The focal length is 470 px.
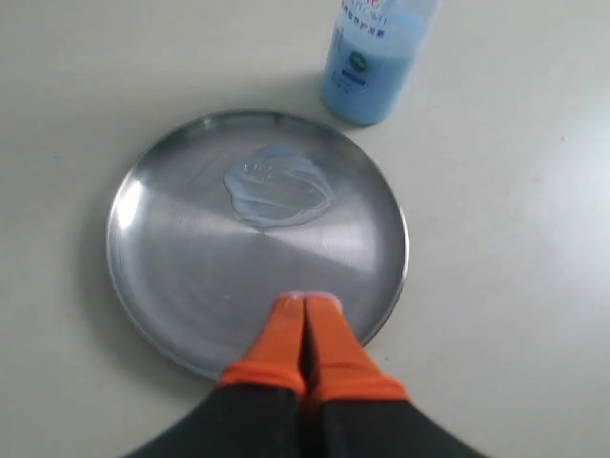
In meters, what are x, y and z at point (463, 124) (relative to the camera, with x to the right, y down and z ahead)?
(0.177, -0.091, 0.519)

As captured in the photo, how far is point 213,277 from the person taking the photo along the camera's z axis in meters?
0.393

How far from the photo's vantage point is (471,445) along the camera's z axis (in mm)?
357

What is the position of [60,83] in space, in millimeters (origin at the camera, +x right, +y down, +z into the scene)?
(-240, -123, 469)

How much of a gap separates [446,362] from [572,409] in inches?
4.17

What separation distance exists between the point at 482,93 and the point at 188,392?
44.4 cm

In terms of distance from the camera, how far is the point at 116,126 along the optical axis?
1.489 feet

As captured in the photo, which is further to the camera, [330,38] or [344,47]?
[330,38]

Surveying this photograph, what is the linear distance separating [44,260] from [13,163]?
0.336 feet

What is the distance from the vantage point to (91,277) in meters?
0.380

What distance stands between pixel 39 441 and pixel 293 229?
9.56 inches

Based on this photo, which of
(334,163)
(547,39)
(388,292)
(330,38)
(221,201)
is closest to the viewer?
(388,292)

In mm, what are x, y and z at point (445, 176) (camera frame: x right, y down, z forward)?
(146, -32, 481)

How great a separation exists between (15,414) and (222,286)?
0.541ft

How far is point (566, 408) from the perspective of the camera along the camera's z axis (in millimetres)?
381

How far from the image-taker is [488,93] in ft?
1.800

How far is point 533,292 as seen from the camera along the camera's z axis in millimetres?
429

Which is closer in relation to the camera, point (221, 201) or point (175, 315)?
point (175, 315)

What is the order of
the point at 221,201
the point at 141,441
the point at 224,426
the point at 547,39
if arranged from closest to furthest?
the point at 224,426 < the point at 141,441 < the point at 221,201 < the point at 547,39

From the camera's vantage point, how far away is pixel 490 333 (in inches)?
15.88

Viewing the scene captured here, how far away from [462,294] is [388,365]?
0.319 feet

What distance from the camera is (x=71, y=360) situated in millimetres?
348

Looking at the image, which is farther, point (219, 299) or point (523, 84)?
point (523, 84)
